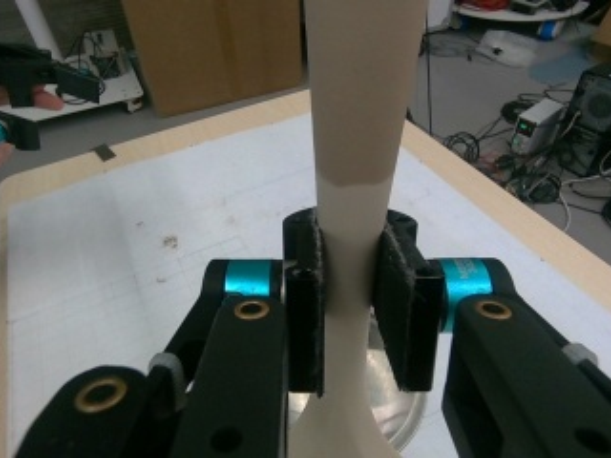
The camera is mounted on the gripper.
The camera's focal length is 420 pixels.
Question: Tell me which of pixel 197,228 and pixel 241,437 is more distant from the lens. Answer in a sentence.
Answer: Of pixel 197,228 and pixel 241,437, the camera is farther from pixel 197,228.

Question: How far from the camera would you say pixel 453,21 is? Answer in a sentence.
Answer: Pixel 453,21 appears at a camera distance of 2.66 m.

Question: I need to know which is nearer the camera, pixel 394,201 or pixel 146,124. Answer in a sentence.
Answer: In the comparison between pixel 394,201 and pixel 146,124, the closer to the camera is pixel 394,201.

